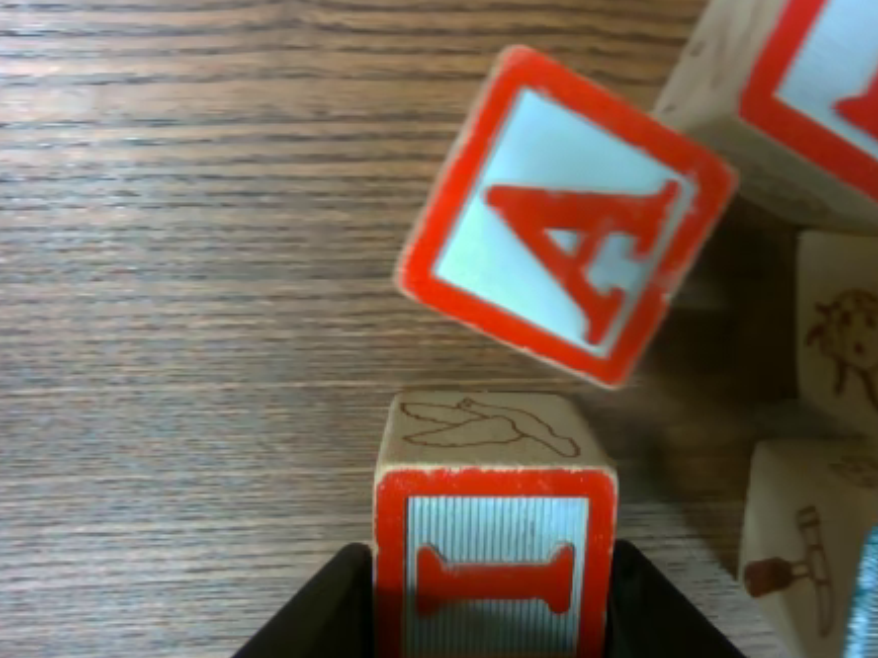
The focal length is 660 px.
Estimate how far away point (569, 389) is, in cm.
10.9
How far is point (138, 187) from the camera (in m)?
0.10
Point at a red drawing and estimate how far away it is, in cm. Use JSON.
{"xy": [858, 331], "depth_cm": 9.3}
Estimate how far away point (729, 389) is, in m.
0.11
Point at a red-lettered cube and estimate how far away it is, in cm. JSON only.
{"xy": [579, 199], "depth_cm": 7.2}
